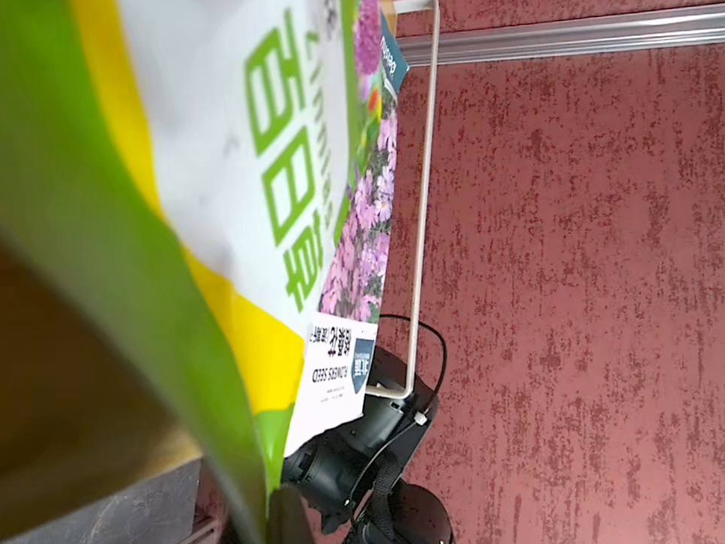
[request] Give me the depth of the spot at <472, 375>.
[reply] About 76.1 centimetres from the camera.
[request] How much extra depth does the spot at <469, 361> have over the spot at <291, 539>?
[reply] 68.2 centimetres farther.
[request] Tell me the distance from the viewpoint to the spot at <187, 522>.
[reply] Roughly 73.6 centimetres from the viewpoint.
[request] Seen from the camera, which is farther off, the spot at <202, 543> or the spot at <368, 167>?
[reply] The spot at <202, 543>, I'd say.
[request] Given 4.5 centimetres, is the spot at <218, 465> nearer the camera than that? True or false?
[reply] false
